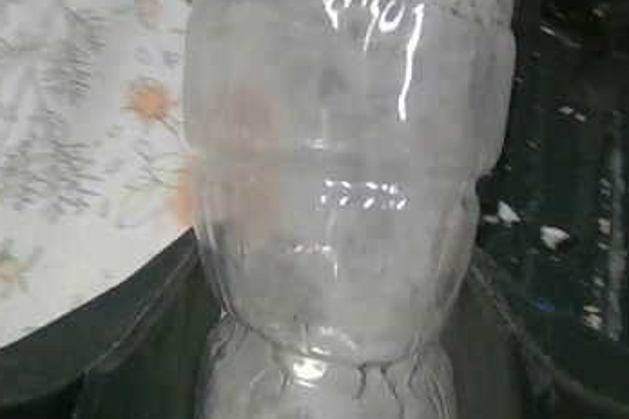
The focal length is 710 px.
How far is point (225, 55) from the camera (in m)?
0.104
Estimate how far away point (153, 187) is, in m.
0.298
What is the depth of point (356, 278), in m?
0.101
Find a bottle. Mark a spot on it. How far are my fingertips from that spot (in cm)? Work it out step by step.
Where the fingertips would meet: pixel (330, 245), depth ≈ 14.9 cm
Bottle: pixel (348, 38), depth ≈ 10.0 cm
Ahead = object depth − fingertip depth = 10.0 − 14.9 = -4.9 cm
Right of the fingertips ≈ 0.3 cm
Down from the fingertips ≈ -3.5 cm
Straight-line distance = √(ahead² + right² + down²) = √((-4.9)² + 0.3² + (-3.5)²) = 6.0 cm
